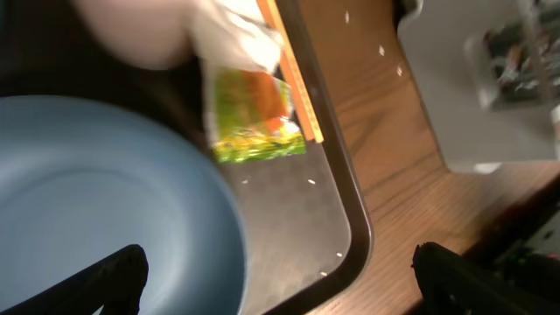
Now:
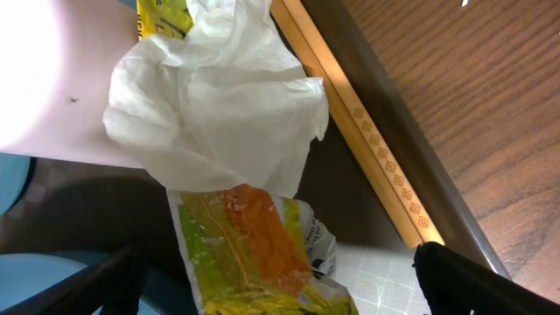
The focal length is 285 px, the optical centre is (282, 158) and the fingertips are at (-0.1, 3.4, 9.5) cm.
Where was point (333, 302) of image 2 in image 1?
[293, 136]
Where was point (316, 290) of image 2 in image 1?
[287, 128]
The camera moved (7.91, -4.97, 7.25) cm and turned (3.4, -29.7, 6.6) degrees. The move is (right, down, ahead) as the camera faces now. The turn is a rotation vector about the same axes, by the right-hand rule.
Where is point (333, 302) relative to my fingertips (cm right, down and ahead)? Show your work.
Same point in image 1: (293, 136)
Lens distortion: small
With the camera's turn undone = (293, 136) rotated by (-3.4, 29.7, -6.6) degrees = (456, 140)
Shift in y = 140 - 302 = -162 px
Pixels from centre = 140 - 158 = -18 px
Depth = (focal length · move down - pixels from centre · move ahead) / shift = (285 · (-4.97) - (-18) · 7.25) / (-162) = (-1416.45 - (-130.5)) / (-162) = -1285.95 / (-162) = 7.9 cm
Right of the camera = (x - centre x) · depth / focal length = (333 - 282) · 7.9 / 285 = 1.4 cm
Down from the camera = (y - centre y) · depth / focal length = (302 - 158) · 7.9 / 285 = 4.0 cm
From the fingertips = (right, down, depth) - fingertips = (1.4, 4.0, 7.9) - (-0.1, 3.4, 9.5) = (1.5, 0.6, -1.6) cm
Between the fingers? yes
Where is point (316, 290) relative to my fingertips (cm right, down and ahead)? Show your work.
Same point in image 1: (287, 128)
Lens distortion: small
With the camera's turn undone = (287, 128) rotated by (-3.4, 29.7, -6.6) degrees = (447, 132)
Shift in y = 132 - 290 = -158 px
Pixels from centre = 132 - 158 = -26 px
Depth = (focal length · move down - pixels from centre · move ahead) / shift = (285 · (-4.97) - (-26) · 7.25) / (-158) = (-1416.45 - (-188.5)) / (-158) = -1227.95 / (-158) = 7.8 cm
Right of the camera = (x - centre x) · depth / focal length = (316 - 282) · 7.8 / 285 = 0.9 cm
Down from the camera = (y - centre y) · depth / focal length = (290 - 158) · 7.8 / 285 = 3.6 cm
From the fingertips = (right, down, depth) - fingertips = (0.9, 3.6, 7.8) - (-0.1, 3.4, 9.5) = (1.0, 0.2, -1.7) cm
Between the fingers? yes
